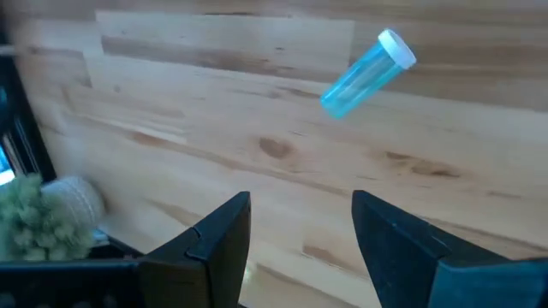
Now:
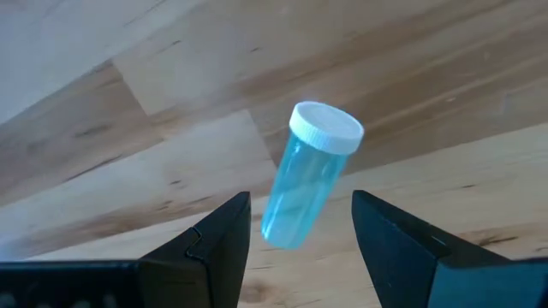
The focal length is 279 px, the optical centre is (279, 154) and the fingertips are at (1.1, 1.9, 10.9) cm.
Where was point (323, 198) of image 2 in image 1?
[360, 99]
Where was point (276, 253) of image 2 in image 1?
[312, 127]
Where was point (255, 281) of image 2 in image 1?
[286, 142]
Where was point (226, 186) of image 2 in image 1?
[308, 65]
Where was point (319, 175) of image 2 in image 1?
[372, 83]
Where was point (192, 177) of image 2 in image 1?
[291, 50]
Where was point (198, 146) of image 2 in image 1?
[308, 31]
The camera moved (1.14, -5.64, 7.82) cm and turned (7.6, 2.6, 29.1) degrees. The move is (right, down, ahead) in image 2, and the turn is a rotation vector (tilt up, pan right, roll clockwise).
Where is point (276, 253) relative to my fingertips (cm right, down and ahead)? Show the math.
Same point in image 1: (312, 127)
Lens distortion: small
With the camera's turn undone = (312, 127) rotated by (-7.6, -2.6, -29.1) degrees = (292, 153)
Disparity in y = 153 - 253 = -100 px
Pixels from centre = 153 - 154 = -1 px
Depth = (focal length × move down - pixels from centre × move ahead) / disparity = (279 × (-5.64) - (-1) × 7.82) / (-100) = (-1573.56 - (-7.82)) / (-100) = -1565.74 / (-100) = 15.7 cm
Right of the camera = (x - centre x) × depth / focal length = (276 - 279) × 15.7 / 279 = -0.2 cm
Down from the camera = (y - centre y) × depth / focal length = (253 - 154) × 15.7 / 279 = 5.6 cm
From the fingertips = (right, down, depth) - fingertips = (-0.2, 5.6, 15.7) - (1.1, 1.9, 10.9) = (-1.3, 3.7, 4.8) cm
Between the fingers? no
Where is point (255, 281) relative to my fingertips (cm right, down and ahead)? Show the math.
Same point in image 1: (286, 142)
Lens distortion: small
With the camera's turn undone = (286, 142) rotated by (-7.6, -2.6, -29.1) degrees = (276, 179)
Disparity in y = 179 - 281 = -102 px
Pixels from centre = 179 - 154 = 25 px
Depth = (focal length × move down - pixels from centre × move ahead) / disparity = (279 × (-5.64) - 25 × 7.82) / (-102) = (-1573.56 - 195.5) / (-102) = -1769.06 / (-102) = 17.3 cm
Right of the camera = (x - centre x) × depth / focal length = (255 - 279) × 17.3 / 279 = -1.5 cm
Down from the camera = (y - centre y) × depth / focal length = (281 - 154) × 17.3 / 279 = 7.9 cm
From the fingertips = (right, down, depth) - fingertips = (-1.5, 7.9, 17.3) - (1.1, 1.9, 10.9) = (-2.6, 6.0, 6.4) cm
Between the fingers? no
